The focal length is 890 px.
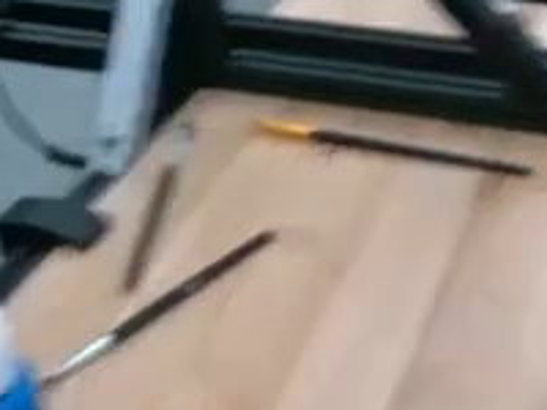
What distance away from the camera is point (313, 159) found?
52.1 centimetres

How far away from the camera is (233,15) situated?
2.032 ft

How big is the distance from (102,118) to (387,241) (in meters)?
0.189

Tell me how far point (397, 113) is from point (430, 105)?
21 mm

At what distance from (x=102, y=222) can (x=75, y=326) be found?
0.245 feet

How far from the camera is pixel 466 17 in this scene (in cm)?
50.7

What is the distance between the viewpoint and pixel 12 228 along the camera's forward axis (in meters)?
0.478

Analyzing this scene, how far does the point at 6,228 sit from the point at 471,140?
26.5cm

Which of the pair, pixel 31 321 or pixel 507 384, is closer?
pixel 507 384

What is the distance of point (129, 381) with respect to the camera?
38.6 centimetres

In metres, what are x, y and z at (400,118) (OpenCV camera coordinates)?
(0.079, -0.052, 0.549)

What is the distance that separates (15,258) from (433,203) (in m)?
0.220

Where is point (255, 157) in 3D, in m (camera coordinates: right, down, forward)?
(-0.009, -0.027, 0.528)

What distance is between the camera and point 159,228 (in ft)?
1.562

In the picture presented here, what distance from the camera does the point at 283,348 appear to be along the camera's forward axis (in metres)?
0.395

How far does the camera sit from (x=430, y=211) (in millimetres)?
471

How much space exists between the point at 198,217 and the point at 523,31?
21.4cm

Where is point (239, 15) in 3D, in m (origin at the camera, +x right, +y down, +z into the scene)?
(-0.021, -0.126, 0.623)

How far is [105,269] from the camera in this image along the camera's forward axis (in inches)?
17.75

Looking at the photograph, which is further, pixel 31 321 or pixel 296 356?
pixel 31 321
